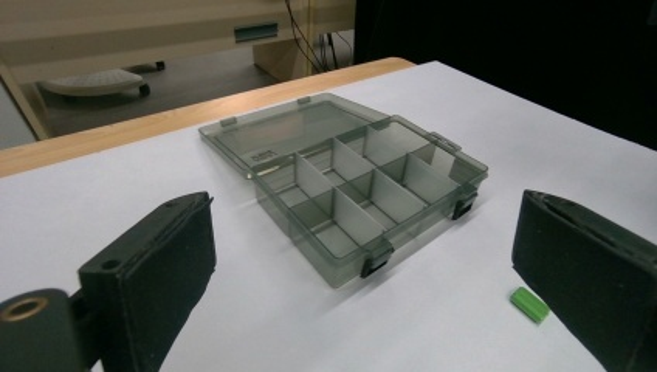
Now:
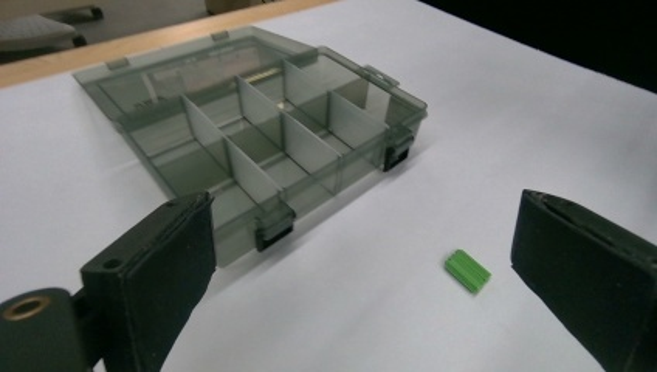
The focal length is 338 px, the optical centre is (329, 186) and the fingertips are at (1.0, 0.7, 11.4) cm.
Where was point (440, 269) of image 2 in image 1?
[507, 301]
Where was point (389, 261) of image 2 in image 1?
[464, 292]
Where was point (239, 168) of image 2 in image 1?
[342, 211]
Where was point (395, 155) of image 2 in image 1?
[463, 207]
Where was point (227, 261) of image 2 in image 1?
[339, 283]
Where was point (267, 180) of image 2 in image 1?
[373, 222]
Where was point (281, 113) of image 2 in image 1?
[373, 169]
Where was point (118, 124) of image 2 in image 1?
[247, 173]
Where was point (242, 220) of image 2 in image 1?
[357, 252]
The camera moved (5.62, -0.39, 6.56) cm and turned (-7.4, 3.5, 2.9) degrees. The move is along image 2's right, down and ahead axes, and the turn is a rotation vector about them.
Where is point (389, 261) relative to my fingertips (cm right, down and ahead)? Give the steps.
Match in image 1: (464, 292)
Lens distortion: small
Without the rotation = (464, 292) rotated by (7.4, -3.5, -2.9) degrees = (441, 238)
Disparity in x = 441 - 389 = 52 px
Pixels from centre = 441 - 329 = 112 px
Depth = (focal length × move right - pixels from centre × move ahead) / disparity = (338 × 5.62 - 112 × 6.56) / 52 = (1899.56 - 734.72) / 52 = 1164.84 / 52 = 22.4 cm
Right of the camera = (x - centre x) × depth / focal length = (389 - 329) × 22.4 / 338 = 4.0 cm
Down from the camera = (y - centre y) × depth / focal length = (261 - 186) × 22.4 / 338 = 5.0 cm
Offset = (right, down, depth) - fingertips = (4.0, 5.0, 22.4) - (1.0, 0.7, 11.4) = (3.0, 4.3, 11.0) cm
Between the fingers? no
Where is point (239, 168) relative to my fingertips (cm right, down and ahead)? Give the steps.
Match in image 1: (342, 211)
Lens distortion: small
Without the rotation = (342, 211) rotated by (7.4, -3.5, -2.9) degrees = (321, 167)
Disparity in x = 321 - 239 = 82 px
Pixels from centre = 321 - 329 = -8 px
Depth = (focal length × move right - pixels from centre × move ahead) / disparity = (338 × 5.62 - (-8) × 6.56) / 82 = (1899.56 - (-52.48)) / 82 = 1952.04 / 82 = 23.8 cm
Right of the camera = (x - centre x) × depth / focal length = (239 - 329) × 23.8 / 338 = -6.3 cm
Down from the camera = (y - centre y) × depth / focal length = (168 - 186) × 23.8 / 338 = -1.3 cm
Offset = (right, down, depth) - fingertips = (-6.3, -1.3, 23.8) - (1.0, 0.7, 11.4) = (-7.3, -2.0, 12.4) cm
Between the fingers? no
